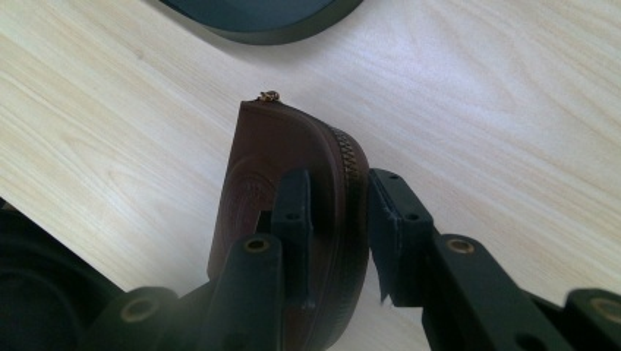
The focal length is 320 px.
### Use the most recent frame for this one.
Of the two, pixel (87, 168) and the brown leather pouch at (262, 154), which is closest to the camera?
the brown leather pouch at (262, 154)

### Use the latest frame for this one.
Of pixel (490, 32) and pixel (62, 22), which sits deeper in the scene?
pixel (62, 22)

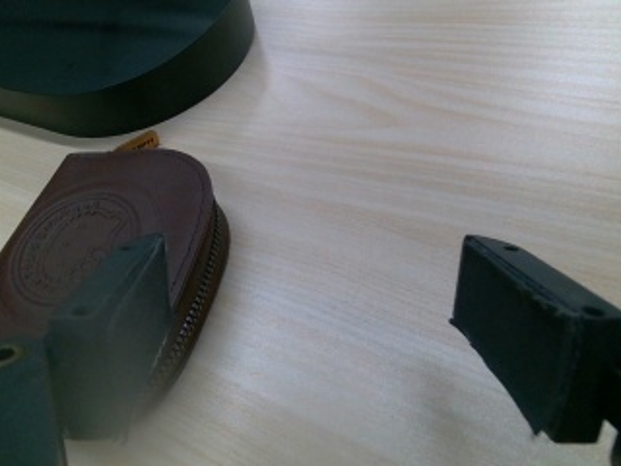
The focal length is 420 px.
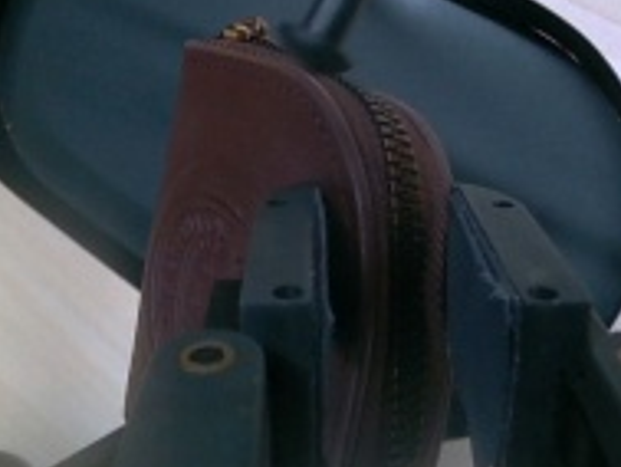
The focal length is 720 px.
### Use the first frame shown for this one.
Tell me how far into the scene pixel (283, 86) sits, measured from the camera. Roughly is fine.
approximately 185 mm

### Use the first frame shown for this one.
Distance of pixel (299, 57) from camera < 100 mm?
no

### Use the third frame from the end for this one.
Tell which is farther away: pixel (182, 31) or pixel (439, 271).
pixel (182, 31)

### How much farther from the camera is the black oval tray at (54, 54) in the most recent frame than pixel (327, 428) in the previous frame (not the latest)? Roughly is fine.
190 mm

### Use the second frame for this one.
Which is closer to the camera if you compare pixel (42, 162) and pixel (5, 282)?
pixel (5, 282)

